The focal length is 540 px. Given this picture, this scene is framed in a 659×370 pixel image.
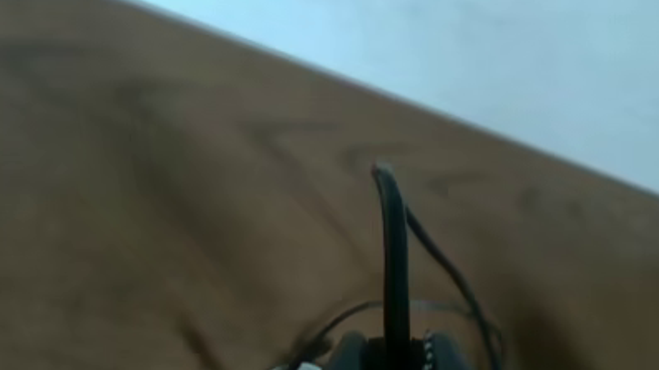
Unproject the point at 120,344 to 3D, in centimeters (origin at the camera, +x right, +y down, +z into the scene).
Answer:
(-13.4, 10.3, 37.1)

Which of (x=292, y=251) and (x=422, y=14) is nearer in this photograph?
(x=292, y=251)

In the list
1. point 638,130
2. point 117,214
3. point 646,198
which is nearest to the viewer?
point 117,214

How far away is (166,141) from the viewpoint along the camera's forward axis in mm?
456

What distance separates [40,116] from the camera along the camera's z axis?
1.377ft

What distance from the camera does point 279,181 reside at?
0.487 meters

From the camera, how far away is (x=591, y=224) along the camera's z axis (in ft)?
2.232

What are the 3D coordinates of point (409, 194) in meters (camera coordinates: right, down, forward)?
(0.083, 0.010, 0.552)

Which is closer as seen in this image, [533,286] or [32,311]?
[32,311]

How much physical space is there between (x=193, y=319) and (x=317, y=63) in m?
0.292

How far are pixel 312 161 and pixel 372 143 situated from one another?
8.0 centimetres

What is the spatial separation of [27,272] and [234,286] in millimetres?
134

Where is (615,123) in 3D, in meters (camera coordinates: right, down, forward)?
(0.369, -0.079, 0.655)

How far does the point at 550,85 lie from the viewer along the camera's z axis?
0.594m

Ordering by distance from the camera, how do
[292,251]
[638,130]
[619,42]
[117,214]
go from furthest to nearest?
1. [638,130]
2. [619,42]
3. [292,251]
4. [117,214]

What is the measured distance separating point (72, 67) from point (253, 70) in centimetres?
15.4

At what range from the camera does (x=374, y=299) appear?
472 mm

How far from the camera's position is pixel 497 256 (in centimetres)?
56.8

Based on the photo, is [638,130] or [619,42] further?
[638,130]

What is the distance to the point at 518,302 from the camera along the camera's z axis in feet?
1.804

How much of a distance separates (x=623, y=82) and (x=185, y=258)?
0.510m

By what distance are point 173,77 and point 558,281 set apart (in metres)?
0.460

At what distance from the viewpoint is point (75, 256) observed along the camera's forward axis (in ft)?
1.263
